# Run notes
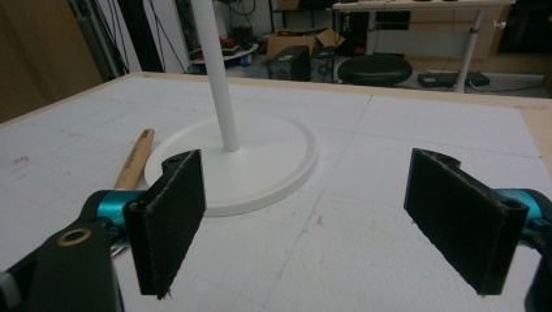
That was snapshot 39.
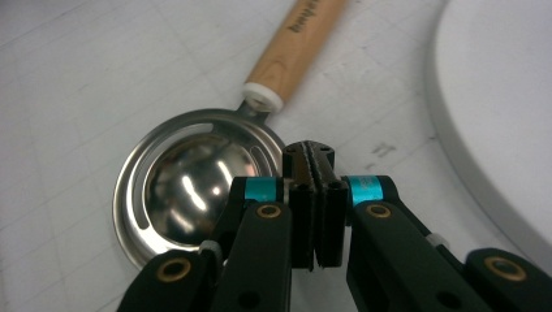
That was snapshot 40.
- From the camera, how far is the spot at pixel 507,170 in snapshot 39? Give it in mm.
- Its depth is about 284 millimeters.
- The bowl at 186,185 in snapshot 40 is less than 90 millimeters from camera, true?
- Nope.
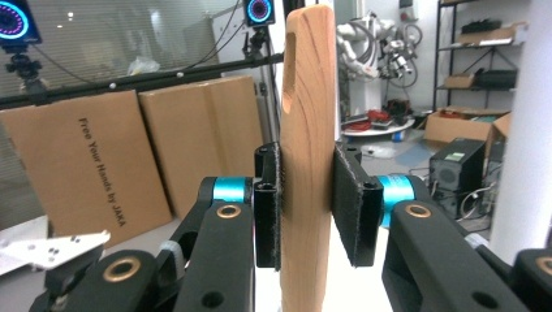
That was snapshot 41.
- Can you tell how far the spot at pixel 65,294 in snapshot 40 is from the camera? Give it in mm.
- Estimated at 108 millimeters.
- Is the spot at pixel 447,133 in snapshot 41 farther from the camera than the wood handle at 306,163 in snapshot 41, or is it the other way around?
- The spot at pixel 447,133 in snapshot 41 is farther.
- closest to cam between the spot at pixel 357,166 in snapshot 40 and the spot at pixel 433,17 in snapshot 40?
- The spot at pixel 357,166 in snapshot 40 is nearer.
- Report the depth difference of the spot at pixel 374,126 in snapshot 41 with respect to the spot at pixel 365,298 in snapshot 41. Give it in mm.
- The gap is 2390 millimeters.
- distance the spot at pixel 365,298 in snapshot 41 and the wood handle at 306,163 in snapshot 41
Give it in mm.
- Roughly 443 millimeters in a straight line.
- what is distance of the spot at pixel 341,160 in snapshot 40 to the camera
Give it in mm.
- 116 millimeters, roughly.
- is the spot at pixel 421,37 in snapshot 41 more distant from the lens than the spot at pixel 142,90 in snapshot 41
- Yep.
